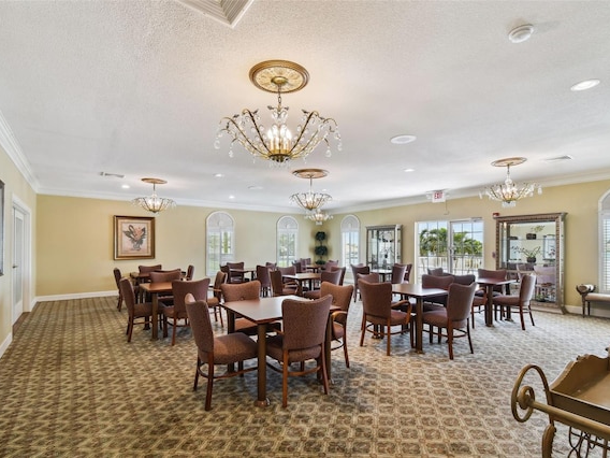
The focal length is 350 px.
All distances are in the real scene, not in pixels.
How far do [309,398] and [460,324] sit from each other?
2.27 meters

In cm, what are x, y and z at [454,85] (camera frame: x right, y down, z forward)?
(132, -127, 306)

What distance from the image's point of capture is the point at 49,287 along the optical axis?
8.58 meters

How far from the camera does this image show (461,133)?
4.40 metres

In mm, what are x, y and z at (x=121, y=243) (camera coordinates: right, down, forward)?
(-5004, 398, 9500)

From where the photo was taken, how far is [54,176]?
7.17 metres

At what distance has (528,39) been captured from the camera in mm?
2382

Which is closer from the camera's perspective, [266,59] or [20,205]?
[266,59]

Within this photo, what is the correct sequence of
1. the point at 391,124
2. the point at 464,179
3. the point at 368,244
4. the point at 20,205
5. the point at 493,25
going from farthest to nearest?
the point at 368,244
the point at 464,179
the point at 20,205
the point at 391,124
the point at 493,25

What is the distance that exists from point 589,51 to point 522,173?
4839 millimetres

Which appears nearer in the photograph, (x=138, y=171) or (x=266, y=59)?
(x=266, y=59)

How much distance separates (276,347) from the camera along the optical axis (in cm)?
324

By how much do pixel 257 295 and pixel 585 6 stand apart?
3.94m

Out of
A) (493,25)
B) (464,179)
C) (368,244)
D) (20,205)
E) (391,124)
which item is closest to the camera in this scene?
(493,25)

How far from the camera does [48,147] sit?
5094 mm

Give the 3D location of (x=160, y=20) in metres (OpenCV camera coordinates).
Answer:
(-0.93, -1.33, 2.23)

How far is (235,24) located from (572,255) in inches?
306

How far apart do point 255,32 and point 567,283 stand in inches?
307

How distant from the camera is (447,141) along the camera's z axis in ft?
15.5

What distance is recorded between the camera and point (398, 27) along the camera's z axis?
226 centimetres

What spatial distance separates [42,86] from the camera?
10.3 feet

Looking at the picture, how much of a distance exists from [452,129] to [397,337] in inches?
122

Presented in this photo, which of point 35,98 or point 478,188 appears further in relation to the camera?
point 478,188
